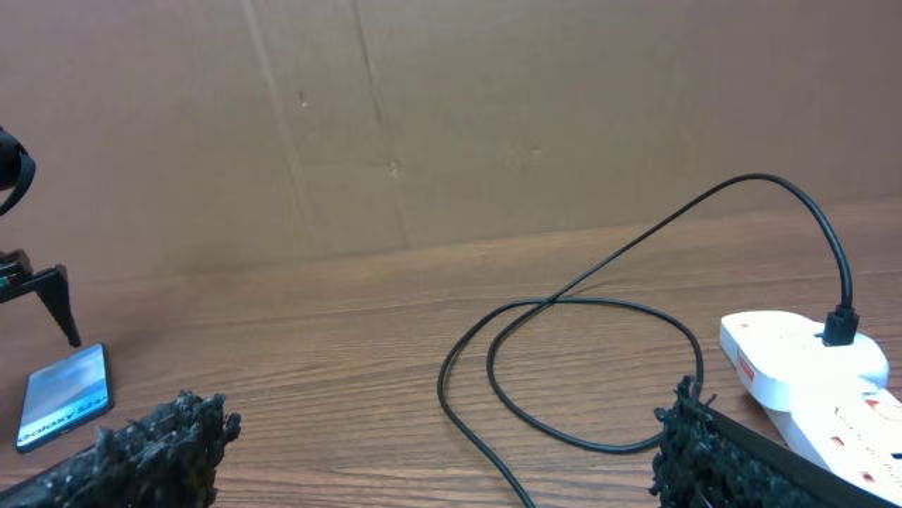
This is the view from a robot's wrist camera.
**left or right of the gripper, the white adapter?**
Right.

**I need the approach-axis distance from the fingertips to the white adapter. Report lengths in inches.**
~5.3 inches.

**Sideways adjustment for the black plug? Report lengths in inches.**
Right 8.9 inches.

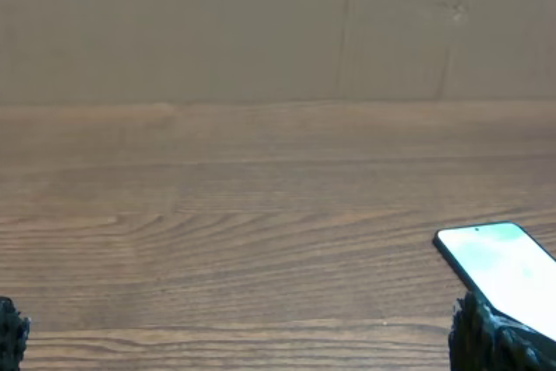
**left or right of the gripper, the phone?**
Right.

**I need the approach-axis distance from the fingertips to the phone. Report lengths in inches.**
~7.8 inches.

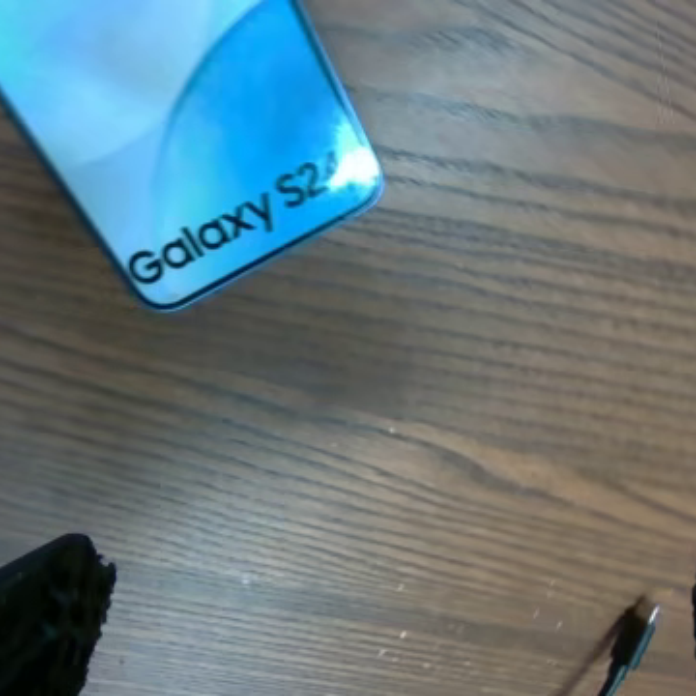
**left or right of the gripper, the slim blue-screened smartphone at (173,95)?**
Left.

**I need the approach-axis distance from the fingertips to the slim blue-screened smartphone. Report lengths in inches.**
~3.7 inches.

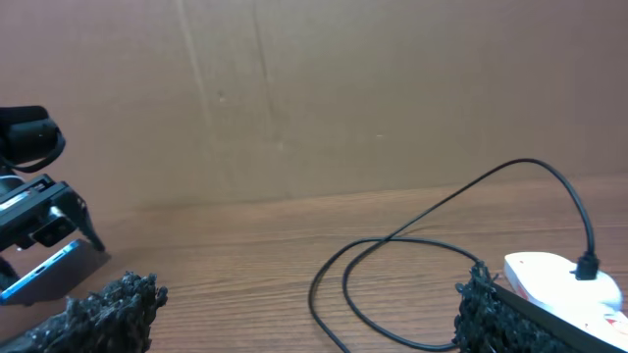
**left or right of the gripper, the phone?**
Left.

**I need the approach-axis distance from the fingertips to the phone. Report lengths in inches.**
~6.6 inches.

